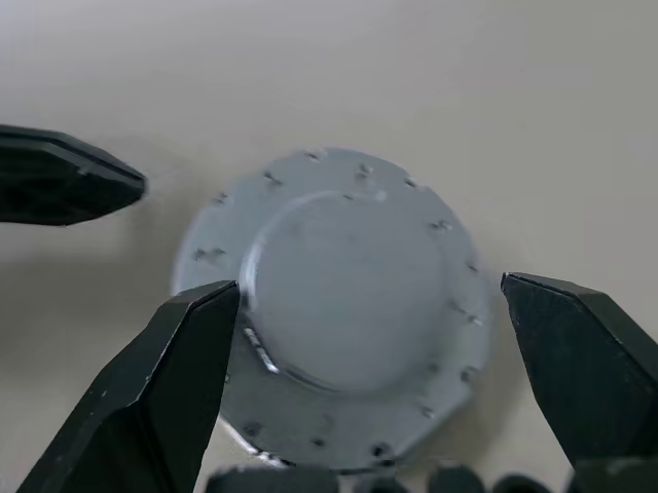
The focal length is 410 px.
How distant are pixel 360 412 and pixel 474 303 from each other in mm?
41

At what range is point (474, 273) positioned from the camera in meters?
0.11

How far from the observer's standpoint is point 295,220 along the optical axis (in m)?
0.10

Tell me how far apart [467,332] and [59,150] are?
135mm

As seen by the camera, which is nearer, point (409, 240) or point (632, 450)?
point (632, 450)

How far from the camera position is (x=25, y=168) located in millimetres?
127

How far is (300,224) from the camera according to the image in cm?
10.5

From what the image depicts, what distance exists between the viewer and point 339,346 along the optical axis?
0.10 meters

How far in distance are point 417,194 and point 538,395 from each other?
5.7cm

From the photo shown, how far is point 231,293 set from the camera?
0.310 ft

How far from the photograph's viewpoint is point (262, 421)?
92mm

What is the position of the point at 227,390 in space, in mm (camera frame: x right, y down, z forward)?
(-23, 34, 94)

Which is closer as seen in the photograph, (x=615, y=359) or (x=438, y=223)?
(x=615, y=359)

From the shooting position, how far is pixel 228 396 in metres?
0.09

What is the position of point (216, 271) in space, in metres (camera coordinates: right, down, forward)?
(-0.027, 0.007, 0.103)

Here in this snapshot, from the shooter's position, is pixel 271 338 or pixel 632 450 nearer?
pixel 632 450

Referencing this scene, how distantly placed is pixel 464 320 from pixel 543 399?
26 mm

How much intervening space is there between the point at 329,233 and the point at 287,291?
0.02 metres

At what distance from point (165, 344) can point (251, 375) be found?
1.35 inches

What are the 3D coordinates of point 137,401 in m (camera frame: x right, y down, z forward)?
(-0.026, 0.022, 0.056)

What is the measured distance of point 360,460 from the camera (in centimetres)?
8.8
